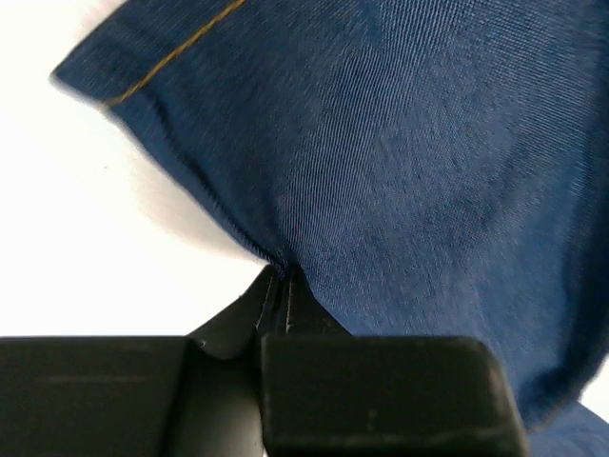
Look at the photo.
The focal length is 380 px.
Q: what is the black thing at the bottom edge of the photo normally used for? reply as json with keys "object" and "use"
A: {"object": "gripper", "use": "grasping and holding things"}
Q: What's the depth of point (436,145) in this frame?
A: 4.7 in
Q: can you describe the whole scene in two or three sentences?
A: a dark blue cloth with a ribbed weave fills much of the view, with a line of yellow-orange stitching near its upper left corner. black gripper fingers at the bottom have hold of its edge, bunching it slightly. the background is a plain, bright white surface.
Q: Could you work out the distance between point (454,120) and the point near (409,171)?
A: 0.8 in
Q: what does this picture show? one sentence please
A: a black gripper is pinching the edge of a piece of dark blue fabric over a white surface.
